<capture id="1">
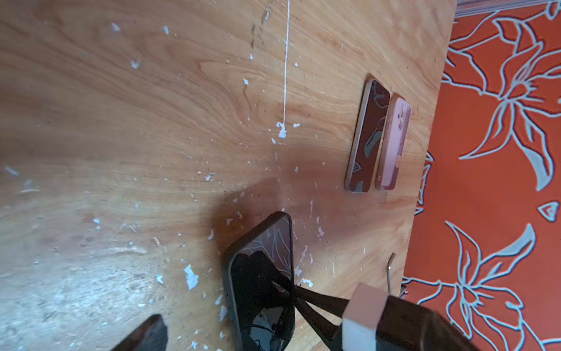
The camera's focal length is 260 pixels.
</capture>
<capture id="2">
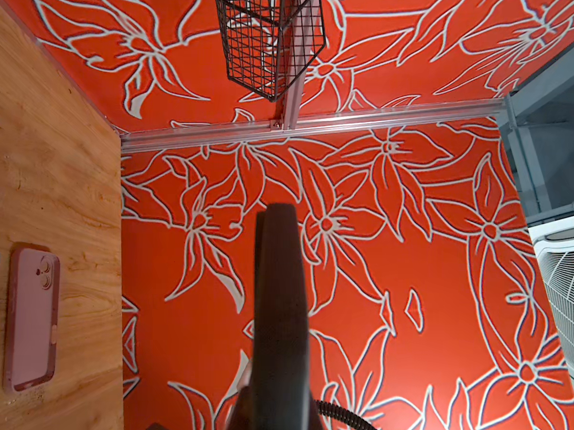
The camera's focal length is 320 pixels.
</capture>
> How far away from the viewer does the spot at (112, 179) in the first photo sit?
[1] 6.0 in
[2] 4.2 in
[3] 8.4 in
[1] 6.0 in
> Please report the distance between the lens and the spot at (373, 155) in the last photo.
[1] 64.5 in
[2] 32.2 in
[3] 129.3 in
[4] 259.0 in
[2] 32.2 in
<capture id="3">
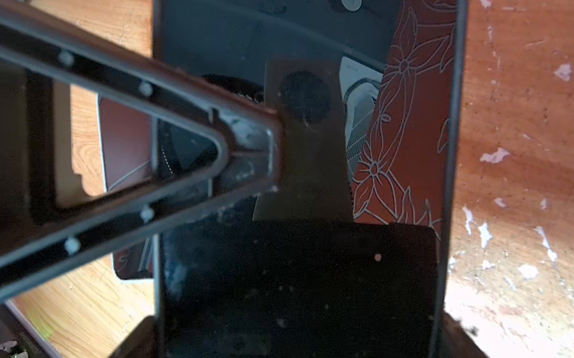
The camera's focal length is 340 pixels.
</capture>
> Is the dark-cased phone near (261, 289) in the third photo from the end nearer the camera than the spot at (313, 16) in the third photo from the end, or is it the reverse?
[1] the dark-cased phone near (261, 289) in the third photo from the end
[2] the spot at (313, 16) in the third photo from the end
[1] the dark-cased phone near (261, 289) in the third photo from the end
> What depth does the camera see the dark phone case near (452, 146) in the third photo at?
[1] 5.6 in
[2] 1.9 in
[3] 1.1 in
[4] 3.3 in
[4] 3.3 in
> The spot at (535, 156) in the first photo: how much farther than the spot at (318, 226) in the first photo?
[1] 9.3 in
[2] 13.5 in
[1] 9.3 in
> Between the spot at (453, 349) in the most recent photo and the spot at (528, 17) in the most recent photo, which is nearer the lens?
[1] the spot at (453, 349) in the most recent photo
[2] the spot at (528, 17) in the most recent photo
[1] the spot at (453, 349) in the most recent photo
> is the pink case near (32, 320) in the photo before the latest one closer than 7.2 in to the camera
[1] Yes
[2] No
[2] No
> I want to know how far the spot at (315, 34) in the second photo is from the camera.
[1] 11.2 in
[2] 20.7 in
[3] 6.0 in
[2] 20.7 in
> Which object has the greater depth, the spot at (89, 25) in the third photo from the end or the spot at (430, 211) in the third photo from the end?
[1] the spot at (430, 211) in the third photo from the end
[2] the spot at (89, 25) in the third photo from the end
[1] the spot at (430, 211) in the third photo from the end
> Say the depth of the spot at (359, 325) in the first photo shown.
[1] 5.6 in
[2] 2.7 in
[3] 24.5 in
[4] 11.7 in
[1] 5.6 in
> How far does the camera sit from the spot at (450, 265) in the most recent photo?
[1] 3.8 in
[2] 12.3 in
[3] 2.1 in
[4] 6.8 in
[4] 6.8 in
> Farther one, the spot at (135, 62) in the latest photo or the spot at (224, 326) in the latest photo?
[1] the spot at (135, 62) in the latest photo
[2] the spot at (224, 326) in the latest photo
[2] the spot at (224, 326) in the latest photo
